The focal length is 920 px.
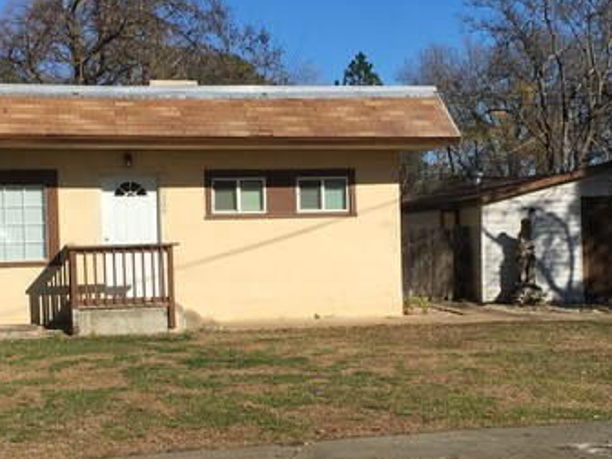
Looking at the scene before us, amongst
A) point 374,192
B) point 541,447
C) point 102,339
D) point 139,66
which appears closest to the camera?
point 541,447

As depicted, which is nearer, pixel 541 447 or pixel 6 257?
pixel 541 447

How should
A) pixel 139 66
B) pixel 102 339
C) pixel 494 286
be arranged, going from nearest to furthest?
pixel 102 339
pixel 494 286
pixel 139 66

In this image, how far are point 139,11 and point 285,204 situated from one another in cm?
1512

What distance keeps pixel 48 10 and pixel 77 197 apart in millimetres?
16133

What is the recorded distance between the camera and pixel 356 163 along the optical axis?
16325 millimetres

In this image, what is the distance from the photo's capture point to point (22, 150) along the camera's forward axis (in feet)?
49.1

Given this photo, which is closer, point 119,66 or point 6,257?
point 6,257

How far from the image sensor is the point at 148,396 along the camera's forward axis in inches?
360

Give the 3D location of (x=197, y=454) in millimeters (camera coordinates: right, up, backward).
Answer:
(-824, -1712, -6967)

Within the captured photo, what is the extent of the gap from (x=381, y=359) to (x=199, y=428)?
4.07m

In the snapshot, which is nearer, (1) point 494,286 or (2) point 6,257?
(2) point 6,257

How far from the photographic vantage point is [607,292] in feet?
65.6

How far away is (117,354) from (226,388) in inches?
120

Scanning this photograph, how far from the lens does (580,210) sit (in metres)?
20.0

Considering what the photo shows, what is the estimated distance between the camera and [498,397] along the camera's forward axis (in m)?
8.99

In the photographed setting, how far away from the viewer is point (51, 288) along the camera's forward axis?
1507cm

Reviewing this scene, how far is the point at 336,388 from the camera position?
950 cm

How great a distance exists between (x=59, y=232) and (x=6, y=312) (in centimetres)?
154

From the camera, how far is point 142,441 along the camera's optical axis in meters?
7.38

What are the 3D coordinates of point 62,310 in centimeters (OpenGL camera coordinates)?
(-395, -132, -1497)

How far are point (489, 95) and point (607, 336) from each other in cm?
3370

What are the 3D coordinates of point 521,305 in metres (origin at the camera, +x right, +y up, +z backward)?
(4.47, -1.57, -19.04)
